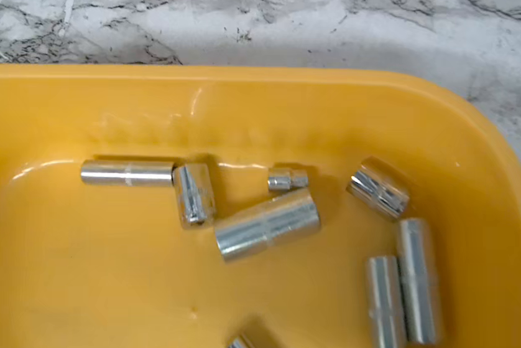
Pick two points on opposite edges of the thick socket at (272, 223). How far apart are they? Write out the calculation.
Real size: about 4.6 cm
Opposite edges: (217, 245), (315, 206)
Apparent size = sqrt((315 - 217)^2 + (245 - 206)^2) = 105 px
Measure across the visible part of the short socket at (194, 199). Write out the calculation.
Real size: about 2.8 cm
Opposite edges: (189, 163), (199, 226)
Apparent size = sqrt((199 - 189)^2 + (226 - 163)^2) = 64 px
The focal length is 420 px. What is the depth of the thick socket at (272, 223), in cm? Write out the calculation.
Depth = focal length * real size / apparent size = 420 * 4.6 / 105 = 18.4 cm
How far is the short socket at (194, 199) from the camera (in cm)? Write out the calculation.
Depth = focal length * real size / apparent size = 420 * 2.8 / 64 = 18.4 cm
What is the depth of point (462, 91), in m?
0.213
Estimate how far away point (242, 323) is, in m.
0.190
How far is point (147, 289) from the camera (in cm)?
19.7
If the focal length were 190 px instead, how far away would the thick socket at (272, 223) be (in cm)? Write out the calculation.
Depth = focal length * real size / apparent size = 190 * 4.6 / 105 = 8.3 cm
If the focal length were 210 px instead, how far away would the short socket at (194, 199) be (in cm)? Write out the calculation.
Depth = focal length * real size / apparent size = 210 * 2.8 / 64 = 9.2 cm
